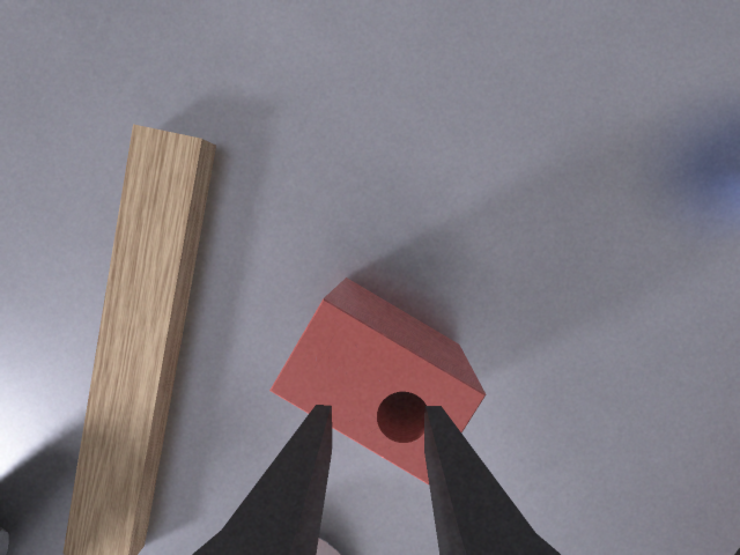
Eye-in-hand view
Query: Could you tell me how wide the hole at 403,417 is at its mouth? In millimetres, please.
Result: 18 millimeters
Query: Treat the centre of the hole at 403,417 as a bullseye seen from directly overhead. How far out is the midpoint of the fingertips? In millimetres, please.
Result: 12 millimeters
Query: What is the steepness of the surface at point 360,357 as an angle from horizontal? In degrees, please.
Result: 0 deg
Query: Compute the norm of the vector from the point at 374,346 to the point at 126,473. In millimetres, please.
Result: 153 millimeters
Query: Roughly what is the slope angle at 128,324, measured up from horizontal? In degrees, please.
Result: 0 deg
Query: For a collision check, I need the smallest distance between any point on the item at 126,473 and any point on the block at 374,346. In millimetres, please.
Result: 61 millimeters
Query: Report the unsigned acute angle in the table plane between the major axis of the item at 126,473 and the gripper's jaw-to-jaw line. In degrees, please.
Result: 78 deg
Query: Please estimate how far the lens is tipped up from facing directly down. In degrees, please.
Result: 6 deg
